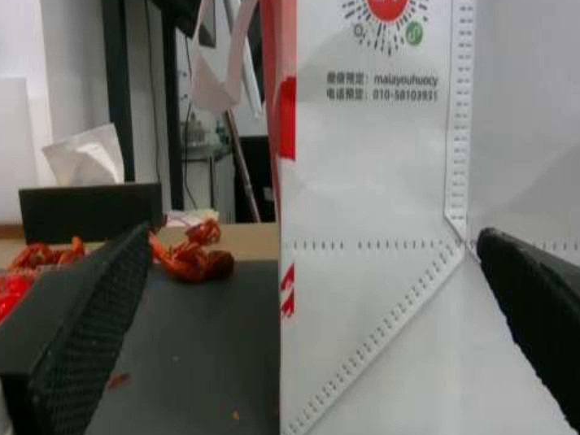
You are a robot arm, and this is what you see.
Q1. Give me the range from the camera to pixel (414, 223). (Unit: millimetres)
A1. About 213 mm from the camera.

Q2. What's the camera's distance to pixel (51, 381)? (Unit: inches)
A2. Its depth is about 2.8 in.

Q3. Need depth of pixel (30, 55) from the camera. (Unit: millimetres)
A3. 761 mm, roughly.

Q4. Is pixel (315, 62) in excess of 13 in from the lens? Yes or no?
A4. No.

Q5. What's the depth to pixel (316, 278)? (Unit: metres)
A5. Pixel (316, 278) sits about 0.215 m away.

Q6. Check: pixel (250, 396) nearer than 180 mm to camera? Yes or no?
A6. No.

